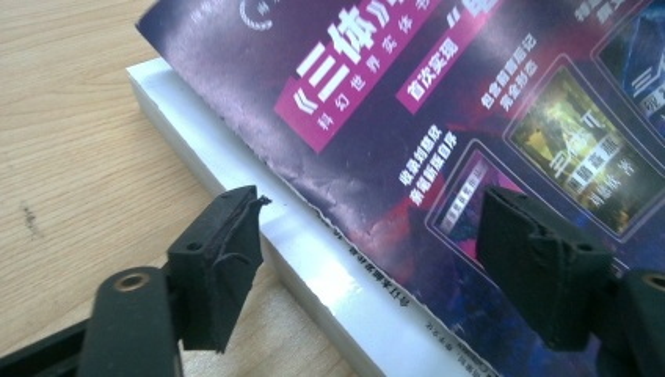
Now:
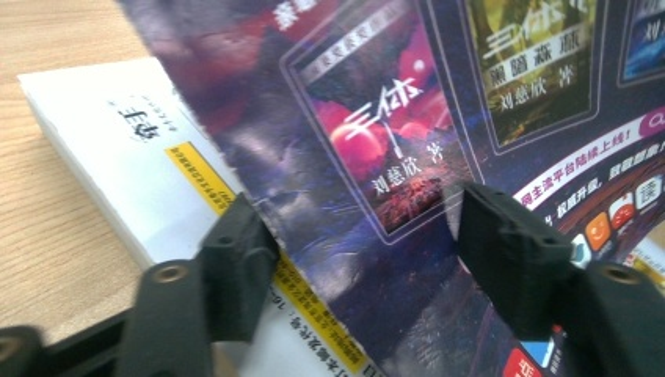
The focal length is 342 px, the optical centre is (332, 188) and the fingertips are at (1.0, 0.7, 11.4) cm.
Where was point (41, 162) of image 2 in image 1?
[141, 131]
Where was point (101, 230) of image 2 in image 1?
[192, 182]
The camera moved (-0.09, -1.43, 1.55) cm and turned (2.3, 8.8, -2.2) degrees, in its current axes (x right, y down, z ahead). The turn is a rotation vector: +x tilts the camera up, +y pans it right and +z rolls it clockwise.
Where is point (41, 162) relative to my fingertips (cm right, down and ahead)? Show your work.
Same point in image 1: (141, 131)
Lens distortion: small
Without the rotation = (141, 131) rotated by (-2.3, -8.8, 2.2) degrees = (69, 131)
Shift in y = 131 - 162 = -31 px
Pixels from centre = 131 - 188 = -57 px
Depth = (focal length * move down - pixels from centre * move ahead) / shift = (342 * (-1.43) - (-57) * 1.55) / (-31) = (-489.06 - (-88.35)) / (-31) = -400.71 / (-31) = 12.9 cm
Right of the camera = (x - centre x) * depth / focal length = (41 - 332) * 12.9 / 342 = -11.0 cm
Down from the camera = (y - centre y) * depth / focal length = (162 - 188) * 12.9 / 342 = -1.0 cm
From the fingertips = (right, down, depth) - fingertips = (-11.0, -1.0, 12.9) - (1.0, 0.7, 11.4) = (-12.0, -1.7, 1.5) cm
Between the fingers? no
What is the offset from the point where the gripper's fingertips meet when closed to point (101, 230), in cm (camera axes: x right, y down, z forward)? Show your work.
Same point in image 1: (192, 182)
Lens distortion: small
Without the rotation = (192, 182) rotated by (-2.3, -8.8, 2.2) degrees = (126, 189)
Shift in y = 189 - 230 = -41 px
Pixels from centre = 189 - 188 = 1 px
Depth = (focal length * move down - pixels from centre * move ahead) / shift = (342 * (-1.43) - 1 * 1.55) / (-41) = (-489.06 - 1.55) / (-41) = -490.61 / (-41) = 12.0 cm
Right of the camera = (x - centre x) * depth / focal length = (101 - 332) * 12.0 / 342 = -8.1 cm
Down from the camera = (y - centre y) * depth / focal length = (230 - 188) * 12.0 / 342 = 1.5 cm
From the fingertips = (right, down, depth) - fingertips = (-8.1, 1.5, 12.0) - (1.0, 0.7, 11.4) = (-9.1, 0.8, 0.6) cm
Between the fingers? no
